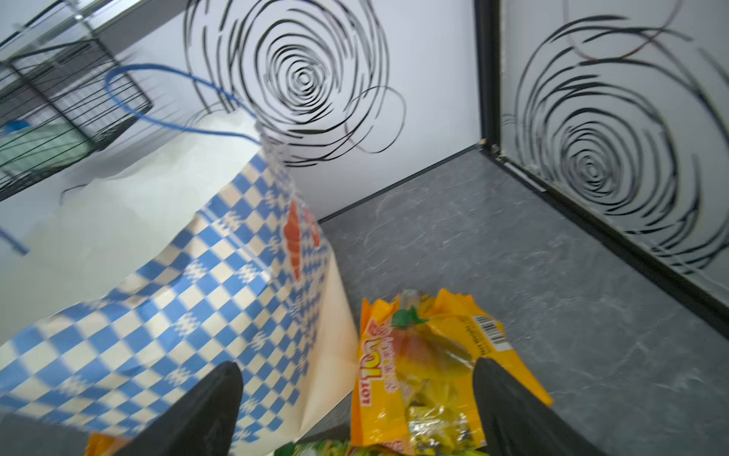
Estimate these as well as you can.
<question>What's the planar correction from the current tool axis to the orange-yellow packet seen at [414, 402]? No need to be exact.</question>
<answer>right 0.05 metres, down 0.14 metres</answer>
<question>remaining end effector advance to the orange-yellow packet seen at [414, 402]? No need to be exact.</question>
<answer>0.07 metres</answer>
